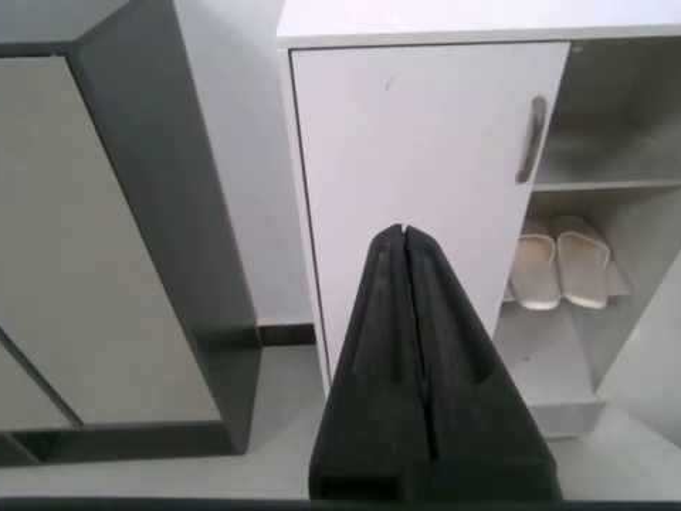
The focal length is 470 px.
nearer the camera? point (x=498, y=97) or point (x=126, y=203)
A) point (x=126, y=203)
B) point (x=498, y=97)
B) point (x=498, y=97)
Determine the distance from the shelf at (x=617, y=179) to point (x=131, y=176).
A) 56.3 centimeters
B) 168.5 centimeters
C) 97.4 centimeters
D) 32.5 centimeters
A) 56.3 centimeters
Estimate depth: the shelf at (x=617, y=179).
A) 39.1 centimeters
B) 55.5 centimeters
B) 55.5 centimeters
